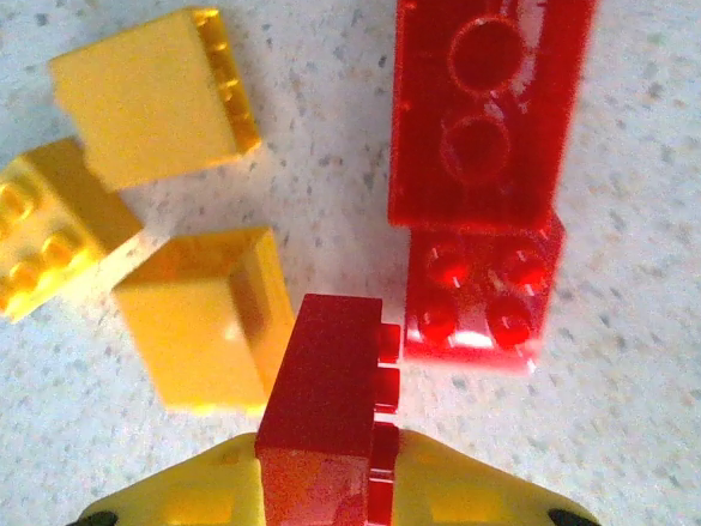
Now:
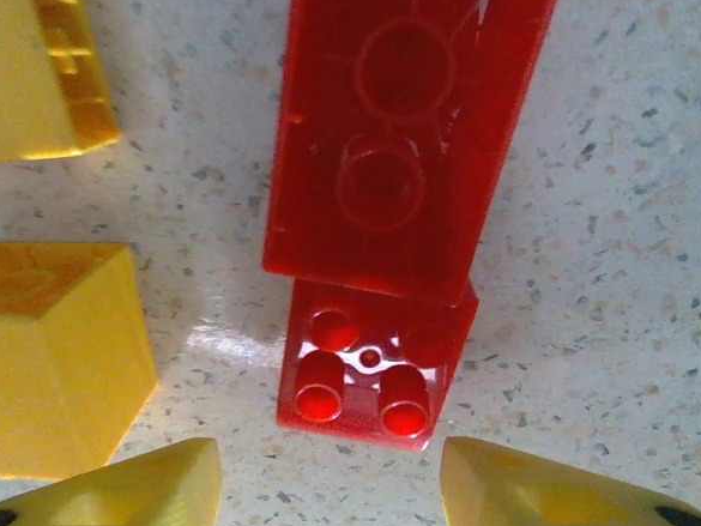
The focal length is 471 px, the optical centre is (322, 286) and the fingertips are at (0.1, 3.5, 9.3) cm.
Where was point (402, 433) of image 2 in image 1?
[511, 349]
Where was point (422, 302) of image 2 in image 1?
[517, 236]
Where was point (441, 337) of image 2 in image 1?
[538, 264]
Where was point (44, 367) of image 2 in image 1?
[231, 315]
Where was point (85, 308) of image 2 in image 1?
[253, 271]
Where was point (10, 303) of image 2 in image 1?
[201, 272]
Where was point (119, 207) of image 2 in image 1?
[262, 198]
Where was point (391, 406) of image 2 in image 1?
[500, 326]
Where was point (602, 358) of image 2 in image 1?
[692, 276]
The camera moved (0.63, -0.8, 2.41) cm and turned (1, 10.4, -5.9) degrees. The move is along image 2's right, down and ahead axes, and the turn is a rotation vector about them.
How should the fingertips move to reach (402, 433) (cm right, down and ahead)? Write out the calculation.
Match in image 1: (511, 349)
Lens distortion: small
Without the rotation = (511, 349) rotated by (-1, -10.4, 5.9) degrees = (411, 368)
Parallax in y = 368 − 433 = -65 px
Pixels from centre = 368 − 286 = 82 px
Depth = (focal length × move down − pixels from centre × move ahead) / parallax = (471 × (-0.8) − 82 × 2.41) / (-65) = (-376.8 − 197.62) / (-65) = -574.42 / (-65) = 8.8 cm
Right of the camera = (x − centre x) × depth / focal length = (402 − 322) × 8.8 / 471 = 1.5 cm
Down from the camera = (y − centre y) × depth / focal length = (433 − 286) × 8.8 / 471 = 2.7 cm
Offset = (right, down, depth) − fingertips = (1.5, 2.7, 8.8) − (0.1, 3.5, 9.3) = (1.4, -0.8, -0.5) cm
Between the fingers? yes
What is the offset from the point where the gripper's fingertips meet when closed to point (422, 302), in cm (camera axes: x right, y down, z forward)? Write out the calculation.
Match in image 1: (517, 236)
Lens distortion: small
Without the rotation = (517, 236) rotated by (-1, -10.4, 5.9) degrees = (426, 262)
Parallax in y = 262 − 302 = -40 px
Pixels from centre = 262 − 286 = -24 px
Depth = (focal length × move down − pixels from centre × move ahead) / parallax = (471 × (-0.8) − (-24) × 2.41) / (-40) = (-376.8 − (-57.84)) / (-40) = -318.96 / (-40) = 8.0 cm
Right of the camera = (x − centre x) × depth / focal length = (422 − 322) × 8.0 / 471 = 1.7 cm
Down from the camera = (y − centre y) × depth / focal length = (302 − 286) × 8.0 / 471 = 0.3 cm
Offset = (right, down, depth) − fingertips = (1.7, 0.3, 8.0) − (0.1, 3.5, 9.3) = (1.6, -3.2, -1.3) cm
Between the fingers? no
